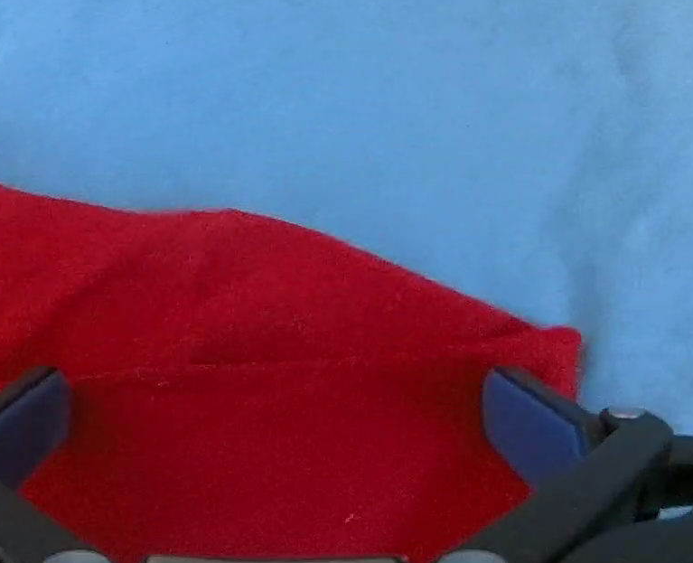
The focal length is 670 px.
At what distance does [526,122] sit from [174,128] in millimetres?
120

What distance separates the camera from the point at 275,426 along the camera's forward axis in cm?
13.6

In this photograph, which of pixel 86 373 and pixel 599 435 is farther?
pixel 86 373

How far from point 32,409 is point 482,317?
0.310 ft

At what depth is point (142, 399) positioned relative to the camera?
137mm

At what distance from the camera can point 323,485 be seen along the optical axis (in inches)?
5.20

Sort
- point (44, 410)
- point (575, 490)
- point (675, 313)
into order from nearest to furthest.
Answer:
point (575, 490) → point (44, 410) → point (675, 313)

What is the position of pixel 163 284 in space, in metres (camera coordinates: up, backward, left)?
(-0.001, -0.151, 0.042)

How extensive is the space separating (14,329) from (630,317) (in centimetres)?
16.1

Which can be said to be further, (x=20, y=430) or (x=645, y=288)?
(x=645, y=288)

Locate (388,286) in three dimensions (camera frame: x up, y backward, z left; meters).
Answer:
(-0.001, -0.149, -0.009)

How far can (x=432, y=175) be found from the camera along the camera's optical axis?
0.674 ft

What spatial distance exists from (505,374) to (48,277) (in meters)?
0.108

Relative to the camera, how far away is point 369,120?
0.220 m

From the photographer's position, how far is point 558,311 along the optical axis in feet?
0.577

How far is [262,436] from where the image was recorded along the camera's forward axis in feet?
0.443

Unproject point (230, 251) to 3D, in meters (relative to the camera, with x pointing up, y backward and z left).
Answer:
(0.007, -0.154, 0.027)

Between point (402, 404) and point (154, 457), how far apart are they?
5.3 centimetres

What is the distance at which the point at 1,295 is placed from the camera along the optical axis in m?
0.151

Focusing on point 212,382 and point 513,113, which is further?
point 513,113

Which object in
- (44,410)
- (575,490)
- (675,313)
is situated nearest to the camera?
(575,490)

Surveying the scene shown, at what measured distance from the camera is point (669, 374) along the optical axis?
0.548ft

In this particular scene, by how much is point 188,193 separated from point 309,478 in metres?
0.105
